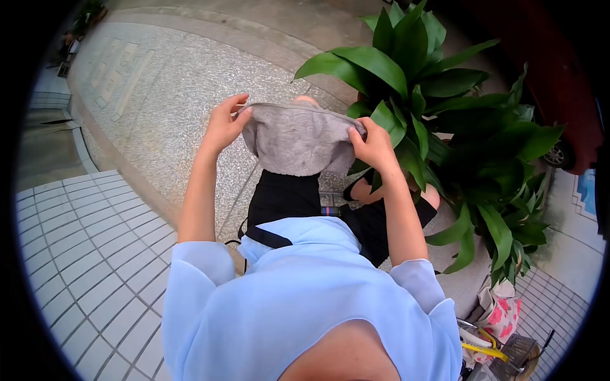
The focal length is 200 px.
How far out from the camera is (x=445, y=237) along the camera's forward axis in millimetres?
411

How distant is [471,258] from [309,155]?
622 millimetres

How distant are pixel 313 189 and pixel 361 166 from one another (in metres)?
0.136

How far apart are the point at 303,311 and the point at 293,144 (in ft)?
1.014

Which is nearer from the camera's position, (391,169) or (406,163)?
(391,169)

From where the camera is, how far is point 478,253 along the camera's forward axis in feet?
3.250

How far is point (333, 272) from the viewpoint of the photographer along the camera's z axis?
0.234 metres

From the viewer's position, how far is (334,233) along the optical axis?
420 millimetres

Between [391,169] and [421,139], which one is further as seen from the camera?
[421,139]

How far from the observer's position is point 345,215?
0.542 m

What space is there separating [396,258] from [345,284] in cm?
19.2

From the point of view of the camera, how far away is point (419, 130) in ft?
1.279

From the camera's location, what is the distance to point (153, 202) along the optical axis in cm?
78.0

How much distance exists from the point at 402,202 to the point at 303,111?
0.262 metres

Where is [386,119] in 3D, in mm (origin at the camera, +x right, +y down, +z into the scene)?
(163, -162, 401)

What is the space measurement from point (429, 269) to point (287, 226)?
30.5 centimetres

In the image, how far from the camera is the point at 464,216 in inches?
16.89

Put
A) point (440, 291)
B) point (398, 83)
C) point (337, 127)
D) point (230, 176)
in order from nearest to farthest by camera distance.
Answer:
point (440, 291)
point (337, 127)
point (398, 83)
point (230, 176)

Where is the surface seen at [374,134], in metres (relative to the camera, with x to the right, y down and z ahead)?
(0.109, -0.104, 0.336)

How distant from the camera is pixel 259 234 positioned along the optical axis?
41.8cm

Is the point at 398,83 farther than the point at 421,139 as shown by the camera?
Yes

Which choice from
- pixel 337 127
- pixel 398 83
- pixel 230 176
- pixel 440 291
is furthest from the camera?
pixel 230 176

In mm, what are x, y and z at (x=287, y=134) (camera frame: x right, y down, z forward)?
(-56, -114, 381)
